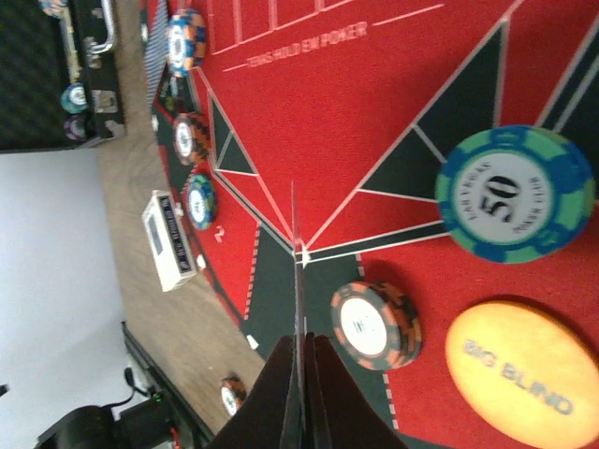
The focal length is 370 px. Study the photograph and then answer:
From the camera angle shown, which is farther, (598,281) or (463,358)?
(463,358)

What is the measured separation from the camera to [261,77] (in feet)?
0.693

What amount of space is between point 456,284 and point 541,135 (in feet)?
0.204

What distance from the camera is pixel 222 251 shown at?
29.6 cm

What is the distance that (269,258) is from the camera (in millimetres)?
241

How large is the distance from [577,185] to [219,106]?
0.725ft

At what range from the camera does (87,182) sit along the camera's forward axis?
2.309ft

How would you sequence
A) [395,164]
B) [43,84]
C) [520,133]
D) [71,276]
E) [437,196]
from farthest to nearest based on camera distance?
[71,276], [43,84], [395,164], [437,196], [520,133]

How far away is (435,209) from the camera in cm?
13.8

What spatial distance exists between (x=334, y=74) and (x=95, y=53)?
394mm

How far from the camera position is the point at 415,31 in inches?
5.17

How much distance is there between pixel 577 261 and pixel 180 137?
26.5 cm

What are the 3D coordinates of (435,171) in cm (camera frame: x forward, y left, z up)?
(13.5, -5.1, 2.0)

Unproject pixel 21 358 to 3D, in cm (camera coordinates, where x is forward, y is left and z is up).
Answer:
(66.7, 50.9, -24.8)

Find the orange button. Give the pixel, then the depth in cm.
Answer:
[522, 374], 11.8 cm

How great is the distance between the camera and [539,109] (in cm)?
10.5

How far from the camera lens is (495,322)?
0.123 metres

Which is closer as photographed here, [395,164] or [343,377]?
[343,377]
